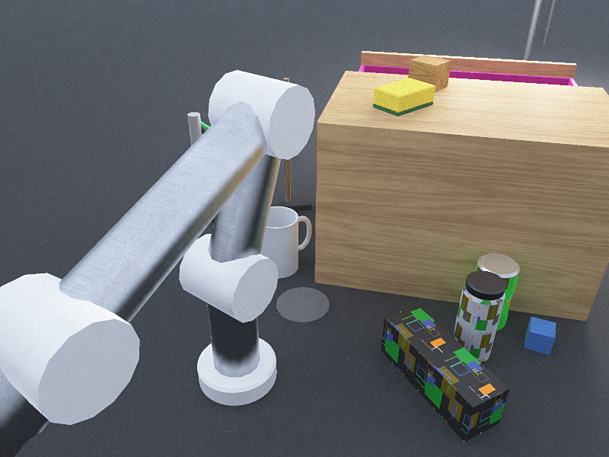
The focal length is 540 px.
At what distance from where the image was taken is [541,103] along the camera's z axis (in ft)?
3.042

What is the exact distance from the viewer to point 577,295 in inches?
35.84

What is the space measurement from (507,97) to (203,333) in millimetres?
676

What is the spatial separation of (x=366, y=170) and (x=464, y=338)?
1.000 ft

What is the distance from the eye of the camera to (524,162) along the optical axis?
810mm

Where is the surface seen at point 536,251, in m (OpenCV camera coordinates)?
(0.383, 0.038, 0.884)

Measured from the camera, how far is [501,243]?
0.890 m

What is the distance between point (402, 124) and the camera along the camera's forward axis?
0.845 metres

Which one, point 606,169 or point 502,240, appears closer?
point 606,169

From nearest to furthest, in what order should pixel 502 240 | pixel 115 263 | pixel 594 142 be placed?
pixel 115 263
pixel 594 142
pixel 502 240

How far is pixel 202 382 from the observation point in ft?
2.568

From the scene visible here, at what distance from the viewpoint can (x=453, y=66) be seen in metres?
1.218

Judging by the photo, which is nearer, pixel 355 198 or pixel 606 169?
pixel 606 169

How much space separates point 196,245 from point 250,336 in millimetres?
151

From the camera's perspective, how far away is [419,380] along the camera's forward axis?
2.584ft

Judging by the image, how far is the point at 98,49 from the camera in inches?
98.52

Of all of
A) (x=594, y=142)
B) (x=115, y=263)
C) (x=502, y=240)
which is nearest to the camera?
(x=115, y=263)

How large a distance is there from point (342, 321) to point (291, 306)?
3.76 inches

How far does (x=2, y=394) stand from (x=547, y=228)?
0.776 metres

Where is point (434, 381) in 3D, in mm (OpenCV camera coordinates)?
(183, 215, 754)

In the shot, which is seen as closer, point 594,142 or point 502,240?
point 594,142

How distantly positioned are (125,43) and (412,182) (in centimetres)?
217.2

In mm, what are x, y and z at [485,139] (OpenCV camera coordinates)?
(272, -134, 804)
